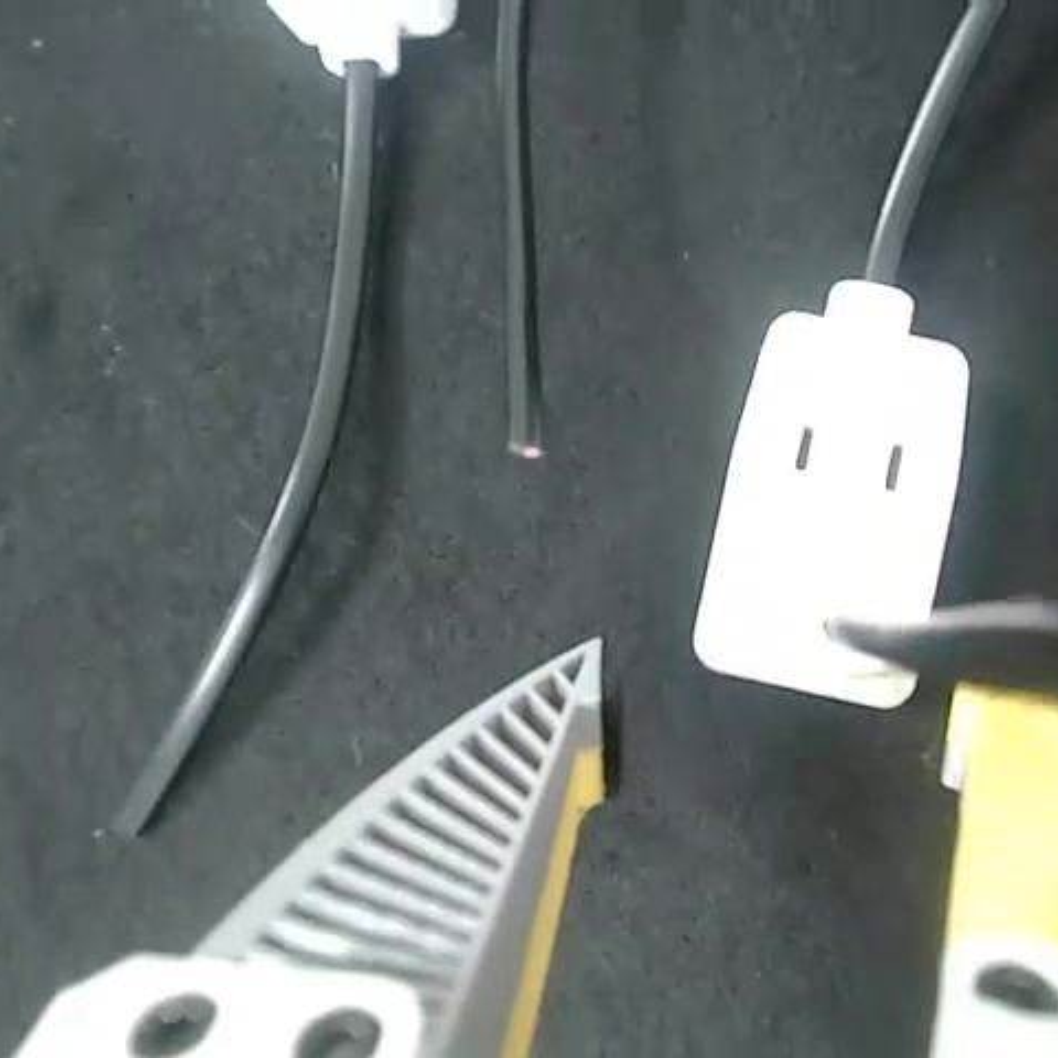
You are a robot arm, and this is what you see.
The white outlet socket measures 0.028 metres across.
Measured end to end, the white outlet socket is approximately 0.054 metres.
